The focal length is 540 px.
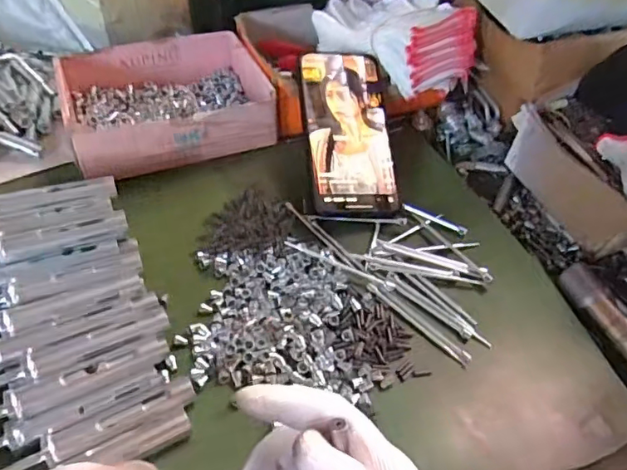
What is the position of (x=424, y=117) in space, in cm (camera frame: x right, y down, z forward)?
(11.0, -11.6, 53.2)

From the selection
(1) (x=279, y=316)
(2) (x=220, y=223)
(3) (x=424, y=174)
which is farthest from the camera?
(3) (x=424, y=174)

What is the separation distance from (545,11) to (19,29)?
0.53 meters

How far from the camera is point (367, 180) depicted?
44.9 centimetres

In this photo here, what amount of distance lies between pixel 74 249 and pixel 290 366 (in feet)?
0.56

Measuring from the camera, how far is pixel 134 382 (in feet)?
1.12

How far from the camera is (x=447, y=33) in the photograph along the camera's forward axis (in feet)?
1.50

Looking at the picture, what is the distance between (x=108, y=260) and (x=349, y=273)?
17.5cm

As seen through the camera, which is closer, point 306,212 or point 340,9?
point 306,212

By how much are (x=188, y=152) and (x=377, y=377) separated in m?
0.25

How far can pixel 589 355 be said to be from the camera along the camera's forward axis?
0.38m

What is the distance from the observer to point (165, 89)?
21.70 inches

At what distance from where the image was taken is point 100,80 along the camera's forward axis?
0.53 m

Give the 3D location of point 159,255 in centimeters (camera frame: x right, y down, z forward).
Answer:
(-11.8, 1.6, 41.5)

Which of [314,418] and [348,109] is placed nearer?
[314,418]

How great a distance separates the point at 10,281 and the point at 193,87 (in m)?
0.28

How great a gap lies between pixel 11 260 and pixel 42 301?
1.50 inches

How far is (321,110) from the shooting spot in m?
0.46

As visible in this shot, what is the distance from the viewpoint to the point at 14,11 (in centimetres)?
57.0

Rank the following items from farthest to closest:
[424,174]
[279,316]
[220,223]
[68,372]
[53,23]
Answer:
[53,23] > [424,174] > [220,223] > [279,316] > [68,372]

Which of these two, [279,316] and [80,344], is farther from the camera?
[279,316]

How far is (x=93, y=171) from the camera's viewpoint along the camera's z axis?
0.44 meters

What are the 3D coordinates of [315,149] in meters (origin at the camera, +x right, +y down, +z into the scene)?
(0.002, -0.072, 0.448)
